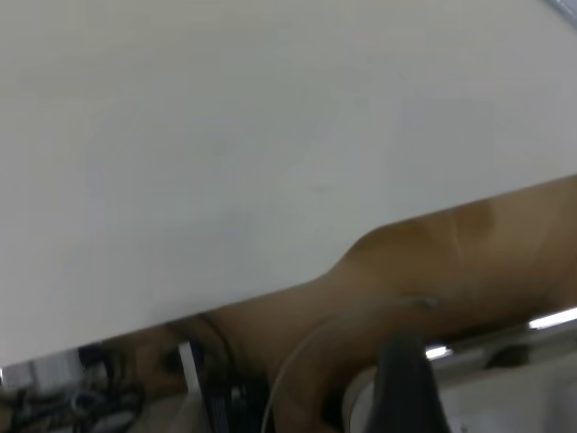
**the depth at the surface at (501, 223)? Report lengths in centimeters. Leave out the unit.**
110.2

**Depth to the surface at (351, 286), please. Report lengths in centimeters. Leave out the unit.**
106.9

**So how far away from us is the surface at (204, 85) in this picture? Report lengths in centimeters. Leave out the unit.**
46.9

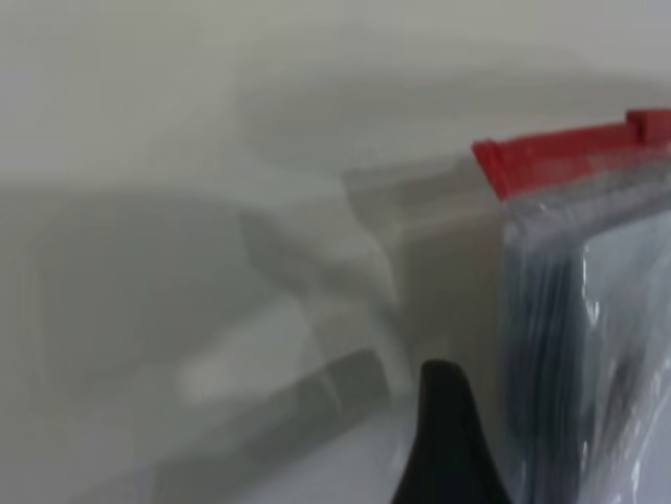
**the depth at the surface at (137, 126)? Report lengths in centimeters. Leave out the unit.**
12.6

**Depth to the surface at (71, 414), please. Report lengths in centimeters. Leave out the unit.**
11.7

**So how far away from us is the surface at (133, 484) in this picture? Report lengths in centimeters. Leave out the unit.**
12.1

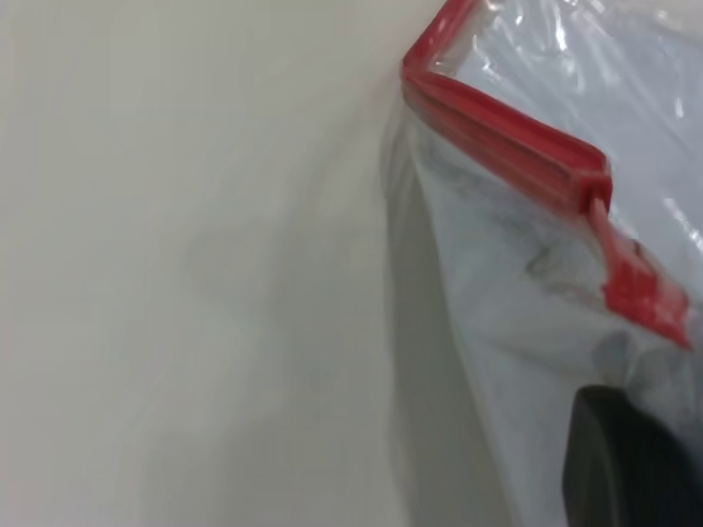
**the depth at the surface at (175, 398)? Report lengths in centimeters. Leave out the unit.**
23.2

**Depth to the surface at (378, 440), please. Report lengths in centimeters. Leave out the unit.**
22.9

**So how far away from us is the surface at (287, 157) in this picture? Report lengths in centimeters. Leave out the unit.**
29.0

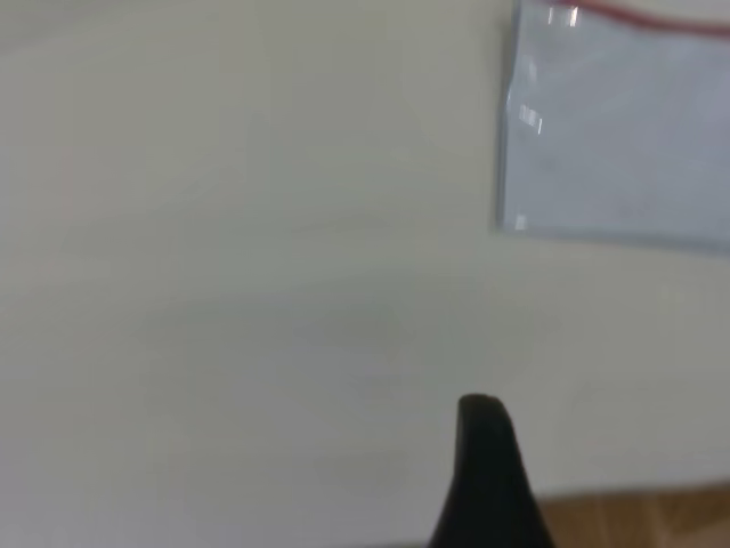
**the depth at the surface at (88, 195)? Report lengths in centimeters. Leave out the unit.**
56.0

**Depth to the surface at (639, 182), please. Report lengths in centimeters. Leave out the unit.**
57.5

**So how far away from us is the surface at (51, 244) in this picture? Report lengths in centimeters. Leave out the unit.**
54.0

